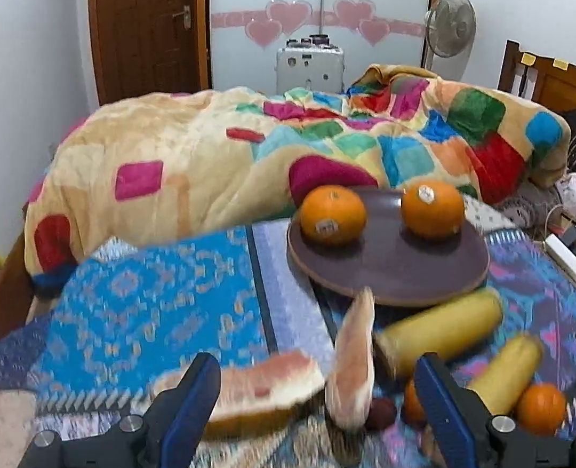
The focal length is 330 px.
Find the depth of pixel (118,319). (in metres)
Pixel (118,319) sits about 0.250 metres away.
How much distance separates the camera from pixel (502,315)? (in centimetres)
Estimated at 19.9 centimetres.
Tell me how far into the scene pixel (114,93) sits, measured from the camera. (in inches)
86.5 inches.
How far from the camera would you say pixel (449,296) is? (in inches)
The camera is 8.7 inches from pixel (449,296).
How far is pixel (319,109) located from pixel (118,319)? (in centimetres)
My estimate is 88.2 centimetres.
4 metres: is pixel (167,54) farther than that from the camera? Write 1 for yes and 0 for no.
0
